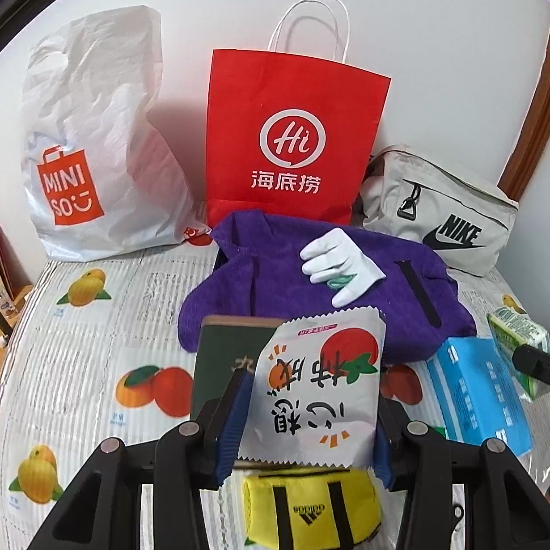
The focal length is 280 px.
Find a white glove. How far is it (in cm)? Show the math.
Pixel: (332, 256)
Edges: (314, 240), (362, 294)
Size in pixels = √((362 - 314)² + (294 - 240)²) = 72 px
True size ≈ 9.6 cm
Distance from the camera = focal length · true size / size in pixels = 280 · 9.6 / 72 = 37.3 cm
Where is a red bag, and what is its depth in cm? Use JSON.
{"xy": [293, 123], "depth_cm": 28.9}
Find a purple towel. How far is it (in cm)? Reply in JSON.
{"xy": [260, 281], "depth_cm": 33.7}
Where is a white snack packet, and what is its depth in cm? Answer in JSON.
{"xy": [315, 390], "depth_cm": 9.8}
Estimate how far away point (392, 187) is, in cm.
41.3
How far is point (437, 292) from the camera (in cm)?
38.5
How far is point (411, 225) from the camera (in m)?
0.416
